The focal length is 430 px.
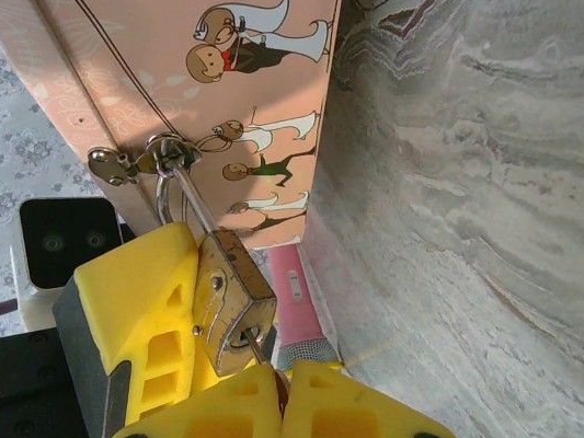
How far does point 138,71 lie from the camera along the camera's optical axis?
0.115 metres

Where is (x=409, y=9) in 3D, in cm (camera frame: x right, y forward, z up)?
(3.1, 11.5, 5.6)

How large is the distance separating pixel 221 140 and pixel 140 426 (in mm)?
102

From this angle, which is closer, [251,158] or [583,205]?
[583,205]

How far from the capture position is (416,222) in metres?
0.146

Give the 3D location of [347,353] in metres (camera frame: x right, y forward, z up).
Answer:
(0.039, 0.302, -0.095)

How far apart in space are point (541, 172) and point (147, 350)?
101 mm

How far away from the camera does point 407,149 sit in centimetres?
13.8

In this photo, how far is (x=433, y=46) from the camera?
10.9cm

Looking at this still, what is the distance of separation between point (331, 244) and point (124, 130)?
162mm

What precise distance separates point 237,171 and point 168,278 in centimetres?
6.5

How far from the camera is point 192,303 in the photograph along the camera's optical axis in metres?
0.116

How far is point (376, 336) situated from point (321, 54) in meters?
0.151

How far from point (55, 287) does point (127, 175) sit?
0.211 feet

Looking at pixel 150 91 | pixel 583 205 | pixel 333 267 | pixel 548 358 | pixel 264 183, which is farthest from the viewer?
pixel 333 267

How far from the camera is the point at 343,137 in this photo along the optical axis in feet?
0.631

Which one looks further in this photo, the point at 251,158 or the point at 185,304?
the point at 251,158

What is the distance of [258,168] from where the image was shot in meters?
0.167

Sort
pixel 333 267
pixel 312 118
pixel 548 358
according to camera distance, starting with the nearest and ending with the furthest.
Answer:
pixel 548 358
pixel 312 118
pixel 333 267

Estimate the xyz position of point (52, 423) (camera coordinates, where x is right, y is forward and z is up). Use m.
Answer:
(-0.079, 0.137, -0.068)

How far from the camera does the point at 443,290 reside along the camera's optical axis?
140 mm

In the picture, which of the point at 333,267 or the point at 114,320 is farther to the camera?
the point at 333,267

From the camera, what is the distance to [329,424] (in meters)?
0.072
